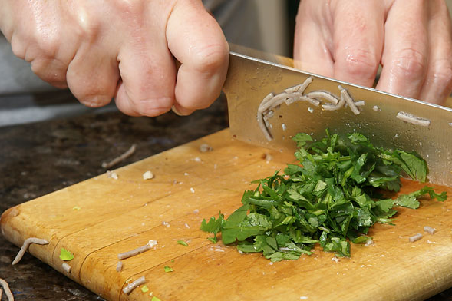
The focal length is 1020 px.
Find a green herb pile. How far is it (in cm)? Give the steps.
Position in the image: (323, 200)
Edge pixels: (210, 239), (424, 163)
Size in pixels = √((424 - 210)² + (239 - 163)²) = 227 px
Real size ≈ 12.7 cm
Distance from the camera = focal length · real size / size in pixels = 1020 · 12.7 / 227 = 57.1 cm
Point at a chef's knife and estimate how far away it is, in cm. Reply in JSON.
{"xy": [369, 114], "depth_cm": 60.4}
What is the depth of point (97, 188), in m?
0.632
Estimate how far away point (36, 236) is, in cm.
58.1
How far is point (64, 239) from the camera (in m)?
0.570
